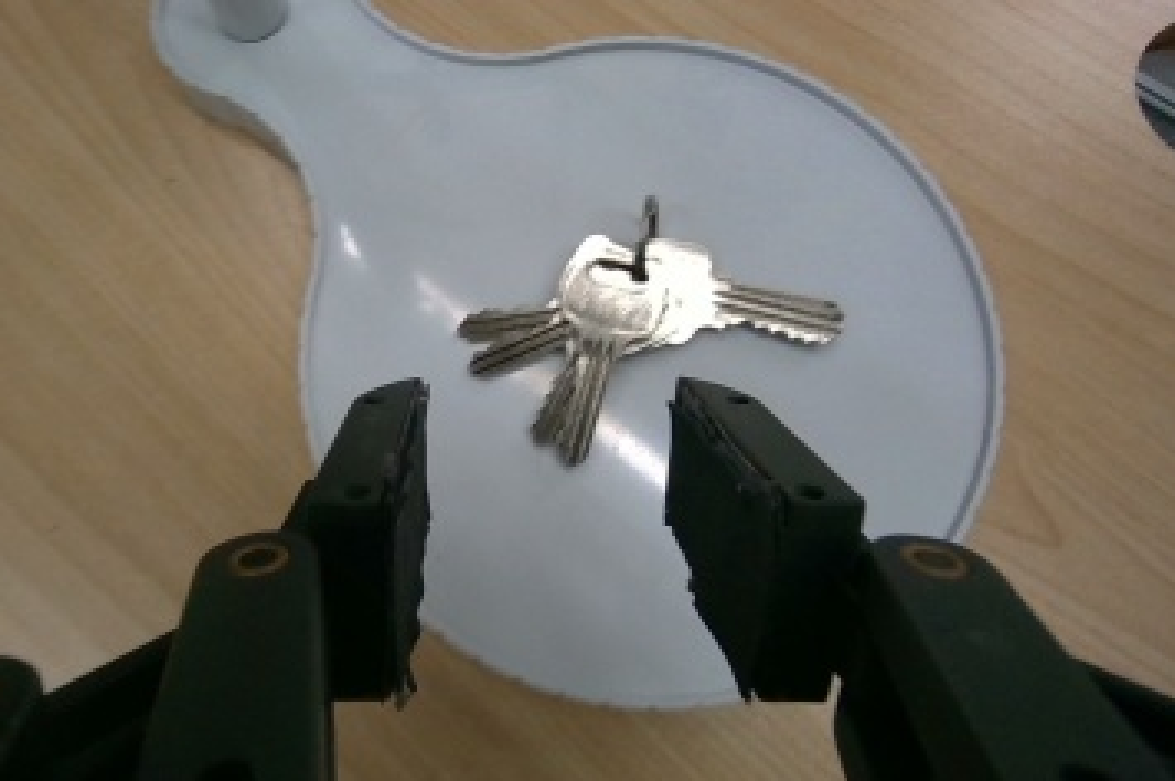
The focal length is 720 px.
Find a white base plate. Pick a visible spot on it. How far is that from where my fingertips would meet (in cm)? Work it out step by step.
Where the fingertips would meet: pixel (545, 451), depth: about 11.2 cm
White base plate: pixel (478, 157), depth: about 19.1 cm
Forward = object depth - fingertip depth = 19.1 - 11.2 = 7.9 cm
Right of the fingertips: about -1.1 cm
Down from the fingertips: about -7.2 cm
Straight-line distance = sqrt(forward^2 + right^2 + down^2) = sqrt(7.9^2 + (-1.1)^2 + (-7.2)^2) = 10.7 cm
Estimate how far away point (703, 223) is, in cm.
18.4
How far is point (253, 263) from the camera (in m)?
0.200
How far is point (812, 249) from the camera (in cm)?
18.1
